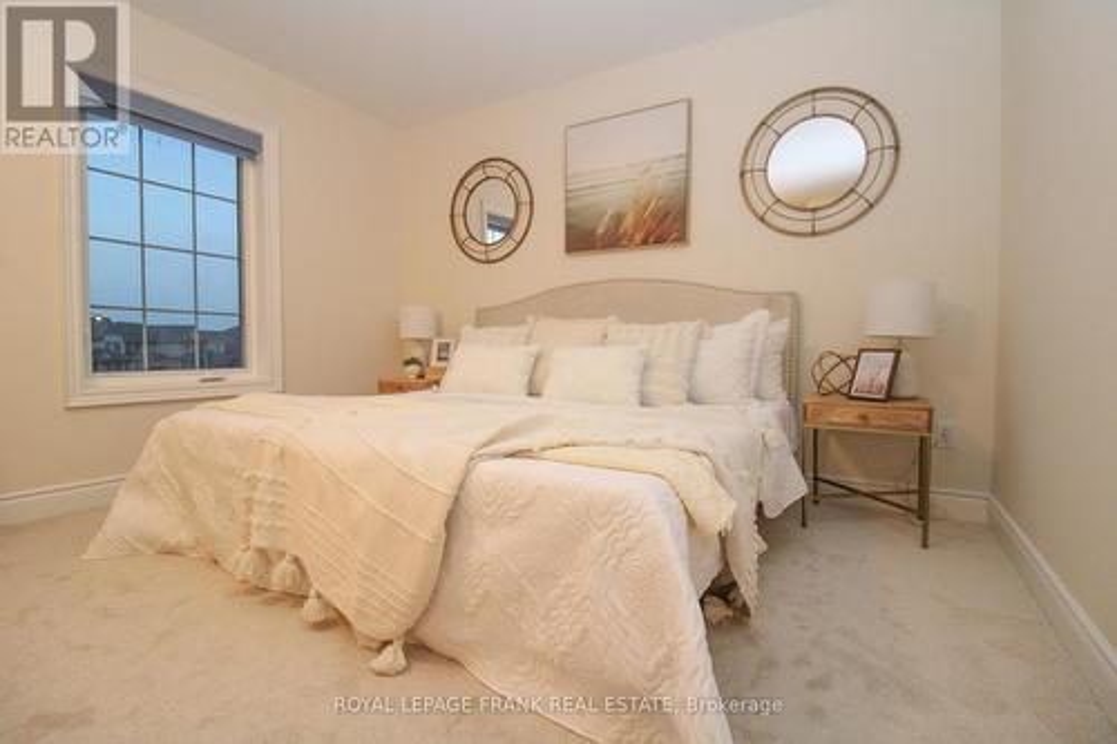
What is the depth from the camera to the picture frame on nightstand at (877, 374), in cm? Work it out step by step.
Edge pixels: (848, 396), (900, 350)
Physical size across the line of sight ≈ 31.2 cm
Size in the image = sqrt((900 - 848)^2 + (396 - 350)^2) = 69 px
Focal length ≈ 530 px
Distance = focal length * physical size / size in the image = 530 * 31.2 / 69 = 239.7 cm
